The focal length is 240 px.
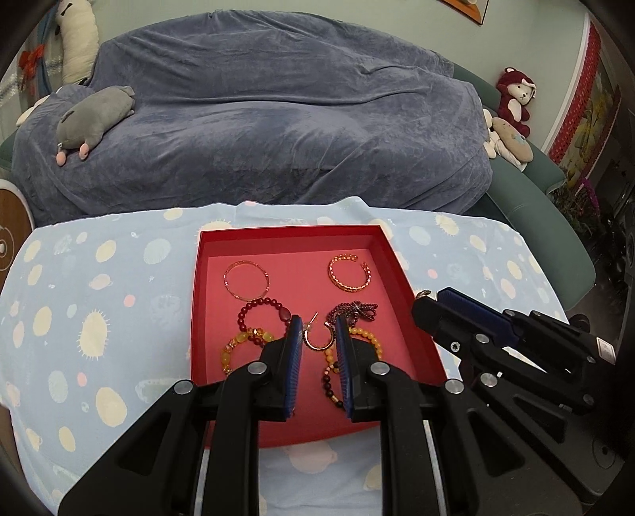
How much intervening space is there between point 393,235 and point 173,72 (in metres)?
1.205

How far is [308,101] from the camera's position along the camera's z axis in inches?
36.85

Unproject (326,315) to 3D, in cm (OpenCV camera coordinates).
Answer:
(1.0, 7.0, 28.9)

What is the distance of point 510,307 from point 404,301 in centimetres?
26.5

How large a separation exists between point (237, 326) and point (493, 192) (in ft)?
4.158

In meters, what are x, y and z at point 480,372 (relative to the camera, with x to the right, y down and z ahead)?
(0.061, 0.043, 0.069)

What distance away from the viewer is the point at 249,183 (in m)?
0.766

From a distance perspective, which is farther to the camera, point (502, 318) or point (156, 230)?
point (156, 230)

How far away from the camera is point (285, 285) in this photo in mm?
305

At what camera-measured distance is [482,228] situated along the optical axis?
1.612ft

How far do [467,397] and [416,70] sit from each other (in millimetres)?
1548

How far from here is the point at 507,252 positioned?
0.458 meters

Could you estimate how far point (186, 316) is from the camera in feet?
0.829

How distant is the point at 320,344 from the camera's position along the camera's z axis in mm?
264

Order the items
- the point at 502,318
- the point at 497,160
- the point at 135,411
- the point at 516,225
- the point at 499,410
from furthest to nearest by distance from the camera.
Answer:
the point at 497,160
the point at 516,225
the point at 135,411
the point at 502,318
the point at 499,410

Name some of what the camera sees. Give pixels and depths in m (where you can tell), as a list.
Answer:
- gold hoop earring (315, 337)
- shallow red cardboard tray (408, 293): 0.276 m
- dark red bead bracelet (260, 312)
- bunched garnet bead strand (357, 310)
- thin rose-gold bangle (246, 280)
- open gold cuff bracelet (349, 273)

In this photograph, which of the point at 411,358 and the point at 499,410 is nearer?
the point at 499,410

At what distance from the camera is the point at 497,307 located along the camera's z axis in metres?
0.339
